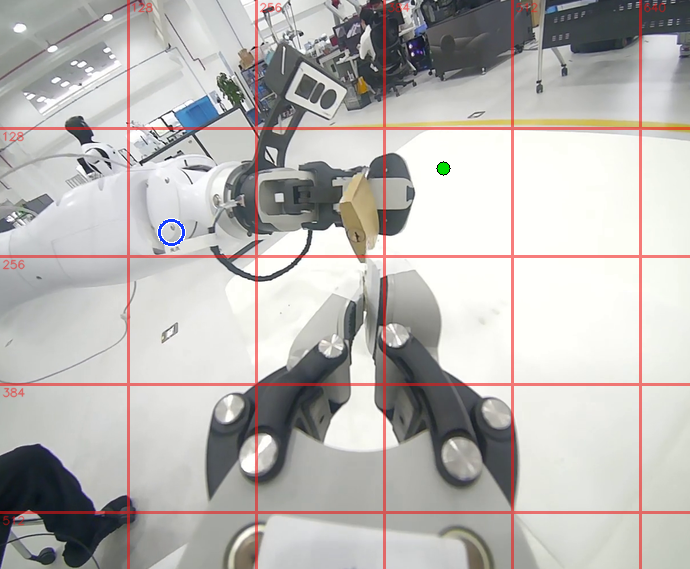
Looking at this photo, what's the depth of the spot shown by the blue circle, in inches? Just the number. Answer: 10.4
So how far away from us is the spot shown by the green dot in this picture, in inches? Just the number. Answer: 19.2
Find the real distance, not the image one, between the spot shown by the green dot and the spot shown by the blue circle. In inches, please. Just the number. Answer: 17.8
